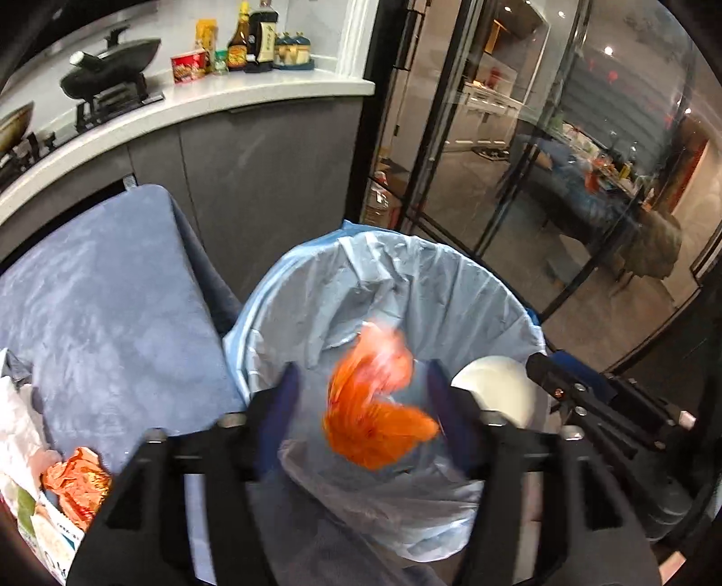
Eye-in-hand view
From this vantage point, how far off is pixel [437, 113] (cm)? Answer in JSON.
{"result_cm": 56.1}

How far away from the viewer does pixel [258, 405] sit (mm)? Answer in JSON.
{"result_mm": 87}

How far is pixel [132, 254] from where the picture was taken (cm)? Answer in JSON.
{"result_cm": 20.4}

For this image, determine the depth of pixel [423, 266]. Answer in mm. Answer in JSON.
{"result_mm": 278}

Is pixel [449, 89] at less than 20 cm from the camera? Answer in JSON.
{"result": false}

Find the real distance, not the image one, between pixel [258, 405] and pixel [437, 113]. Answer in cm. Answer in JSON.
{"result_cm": 71.1}

